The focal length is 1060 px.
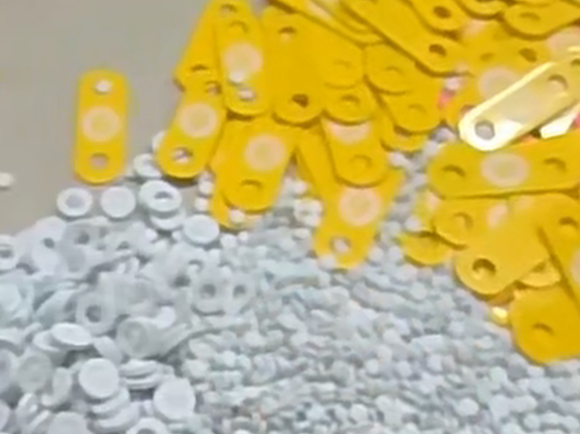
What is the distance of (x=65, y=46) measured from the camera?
1.654ft

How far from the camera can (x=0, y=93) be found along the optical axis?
0.484 meters

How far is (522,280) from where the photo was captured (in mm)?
458

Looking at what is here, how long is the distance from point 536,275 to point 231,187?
0.130m

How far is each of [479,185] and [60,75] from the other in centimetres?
19.6

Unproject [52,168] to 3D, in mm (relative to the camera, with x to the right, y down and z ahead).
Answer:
(-106, -22, 466)

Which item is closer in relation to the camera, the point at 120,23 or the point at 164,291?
the point at 164,291

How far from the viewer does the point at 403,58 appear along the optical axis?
512mm

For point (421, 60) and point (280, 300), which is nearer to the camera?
point (280, 300)

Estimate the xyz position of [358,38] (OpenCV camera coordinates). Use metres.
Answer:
(0.031, -0.085, 0.517)

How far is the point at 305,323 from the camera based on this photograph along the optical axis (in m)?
0.435

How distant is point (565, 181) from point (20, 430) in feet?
0.836

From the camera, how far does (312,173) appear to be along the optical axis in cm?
47.7

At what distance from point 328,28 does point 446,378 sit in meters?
0.182

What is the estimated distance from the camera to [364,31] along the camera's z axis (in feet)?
1.693

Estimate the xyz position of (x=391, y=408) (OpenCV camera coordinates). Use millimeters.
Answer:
(38, 74, 424)

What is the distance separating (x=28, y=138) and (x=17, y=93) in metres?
0.027

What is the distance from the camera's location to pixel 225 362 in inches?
16.44

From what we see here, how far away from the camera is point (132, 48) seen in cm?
50.8

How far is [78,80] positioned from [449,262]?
7.36 inches
